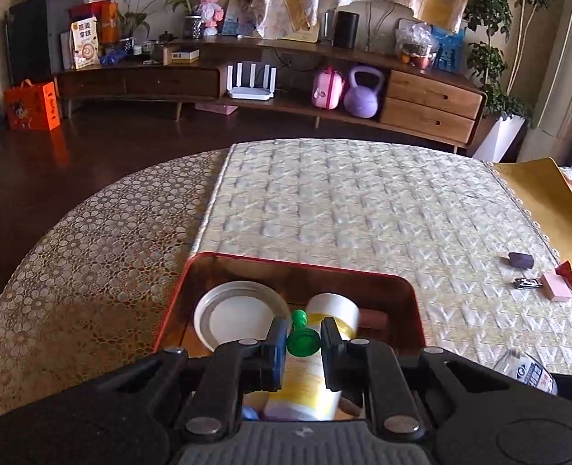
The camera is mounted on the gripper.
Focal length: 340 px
Report the depth value at pixel x=516, y=141. Give it in m.
1.590 m
For pixel x=545, y=32 and pixel x=311, y=162, which is farther from the camera?
Pixel x=545, y=32
What's the range from the camera to pixel x=23, y=333? Give it in m.
0.248 m
Where along the depth axis is pixel x=106, y=214, counting from the camera? Give it in m.
0.397 m
Which has the larger depth value, pixel x=353, y=425 or pixel x=95, y=333?
Pixel x=95, y=333
